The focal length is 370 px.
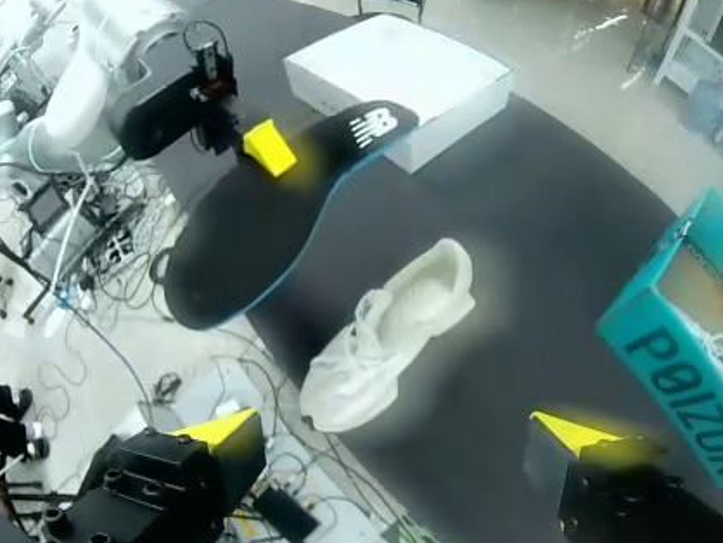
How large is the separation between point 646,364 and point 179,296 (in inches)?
21.57

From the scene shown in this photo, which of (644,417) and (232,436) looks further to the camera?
(644,417)

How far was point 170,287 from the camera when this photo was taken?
0.745ft

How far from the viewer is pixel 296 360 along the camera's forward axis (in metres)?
0.502

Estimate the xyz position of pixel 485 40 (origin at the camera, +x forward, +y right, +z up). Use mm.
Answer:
(2111, 824, 1654)

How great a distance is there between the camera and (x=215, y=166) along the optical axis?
0.699 meters

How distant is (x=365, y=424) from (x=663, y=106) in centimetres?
275.5

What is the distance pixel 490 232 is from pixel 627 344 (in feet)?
0.901

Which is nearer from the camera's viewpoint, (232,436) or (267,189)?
(232,436)

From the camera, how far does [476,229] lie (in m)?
0.555

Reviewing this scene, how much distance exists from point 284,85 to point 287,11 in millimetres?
523

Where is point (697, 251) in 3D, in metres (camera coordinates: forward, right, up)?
(0.463, 0.619, 0.046)

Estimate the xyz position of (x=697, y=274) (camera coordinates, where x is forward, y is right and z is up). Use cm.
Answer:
(45.1, 60.2, 0.3)

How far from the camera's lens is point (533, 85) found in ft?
6.086

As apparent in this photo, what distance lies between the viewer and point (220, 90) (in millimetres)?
251

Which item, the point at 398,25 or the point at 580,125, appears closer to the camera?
the point at 398,25

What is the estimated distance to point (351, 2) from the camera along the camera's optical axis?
2.584 m

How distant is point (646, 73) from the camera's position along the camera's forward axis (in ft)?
6.082

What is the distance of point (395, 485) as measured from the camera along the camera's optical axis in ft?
1.352

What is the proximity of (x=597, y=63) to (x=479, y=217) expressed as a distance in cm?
249.5

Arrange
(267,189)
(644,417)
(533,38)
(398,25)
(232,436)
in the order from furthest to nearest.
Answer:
(533,38) → (398,25) → (644,417) → (267,189) → (232,436)

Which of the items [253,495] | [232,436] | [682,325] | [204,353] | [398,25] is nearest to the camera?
[232,436]

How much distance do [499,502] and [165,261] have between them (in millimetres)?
1659
